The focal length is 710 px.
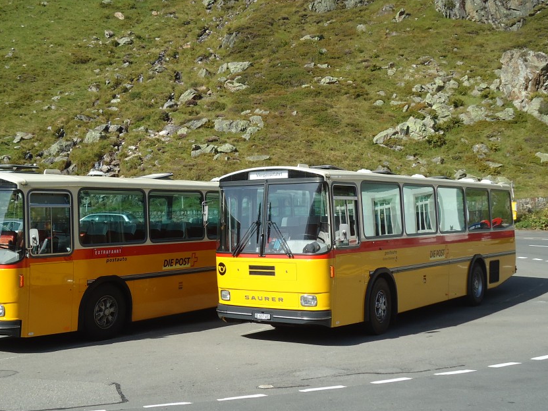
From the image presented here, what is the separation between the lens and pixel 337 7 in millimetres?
74376

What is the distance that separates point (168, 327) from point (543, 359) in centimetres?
702

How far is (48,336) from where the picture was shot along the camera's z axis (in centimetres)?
1302

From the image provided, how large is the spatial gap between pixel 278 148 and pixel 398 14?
28.5 meters

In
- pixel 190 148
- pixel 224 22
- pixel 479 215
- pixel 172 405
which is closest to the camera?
pixel 172 405

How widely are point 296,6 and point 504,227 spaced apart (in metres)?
62.0

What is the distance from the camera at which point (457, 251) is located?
1542 centimetres

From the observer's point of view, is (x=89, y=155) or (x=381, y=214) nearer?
(x=381, y=214)

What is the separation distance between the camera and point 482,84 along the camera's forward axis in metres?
55.4

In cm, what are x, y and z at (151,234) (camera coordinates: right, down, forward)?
(-232, 55, 1331)

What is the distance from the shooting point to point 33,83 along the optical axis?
65.7 metres

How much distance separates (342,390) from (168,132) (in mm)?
45394

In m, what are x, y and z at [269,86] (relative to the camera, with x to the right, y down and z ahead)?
(-0.36, -9.85, 58.74)

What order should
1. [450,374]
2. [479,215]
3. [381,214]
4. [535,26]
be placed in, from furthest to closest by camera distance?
[535,26] → [479,215] → [381,214] → [450,374]

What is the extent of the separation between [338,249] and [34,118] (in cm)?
5272

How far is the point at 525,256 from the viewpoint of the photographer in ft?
85.6

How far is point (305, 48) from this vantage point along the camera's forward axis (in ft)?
215

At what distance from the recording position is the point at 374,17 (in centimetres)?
7055

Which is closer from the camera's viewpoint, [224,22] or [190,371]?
[190,371]

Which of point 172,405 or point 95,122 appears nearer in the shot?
point 172,405

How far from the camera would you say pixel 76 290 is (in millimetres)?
11707

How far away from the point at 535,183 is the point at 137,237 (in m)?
35.5

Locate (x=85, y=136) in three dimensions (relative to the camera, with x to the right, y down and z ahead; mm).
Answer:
(-14460, -5324, 53759)
